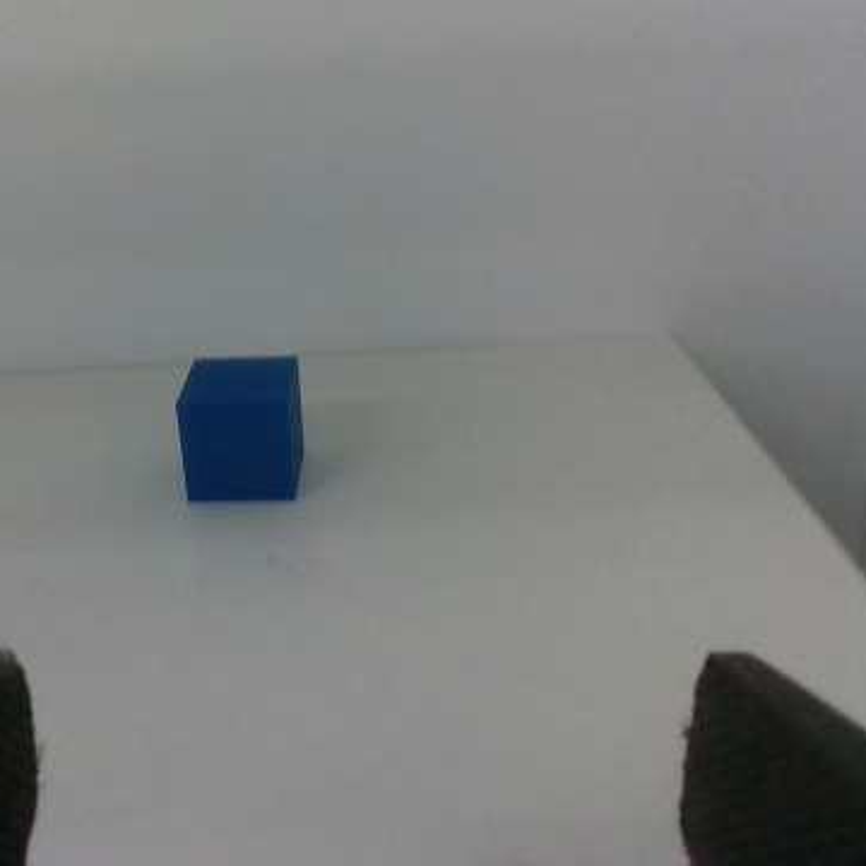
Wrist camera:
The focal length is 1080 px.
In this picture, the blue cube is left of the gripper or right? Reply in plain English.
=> I'm going with left.
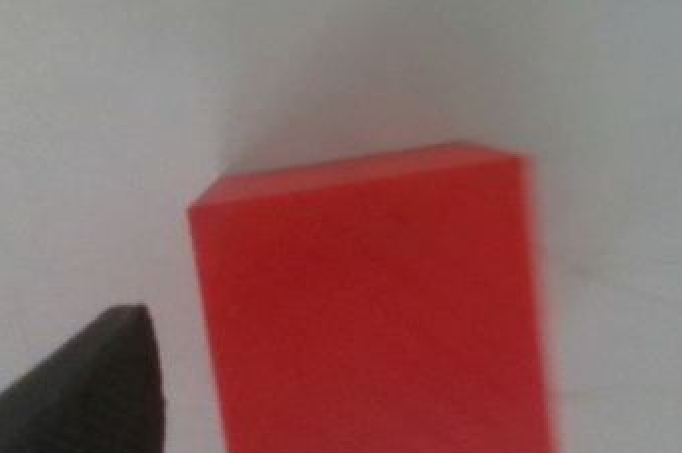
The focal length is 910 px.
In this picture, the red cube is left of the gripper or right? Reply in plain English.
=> I'm going with left.
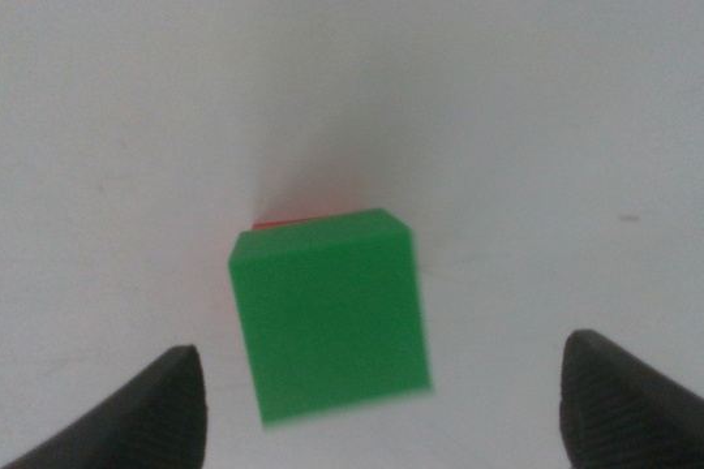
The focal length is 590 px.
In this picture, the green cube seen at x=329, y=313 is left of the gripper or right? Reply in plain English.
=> I'm going with left.
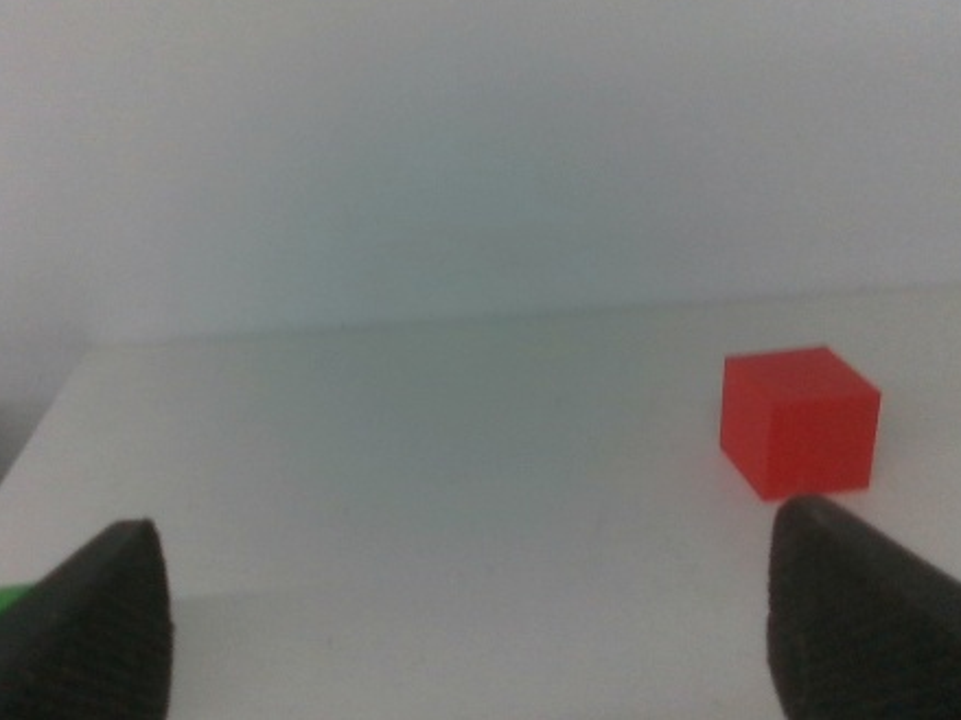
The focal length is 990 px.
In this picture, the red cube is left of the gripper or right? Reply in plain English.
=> I'm going with right.
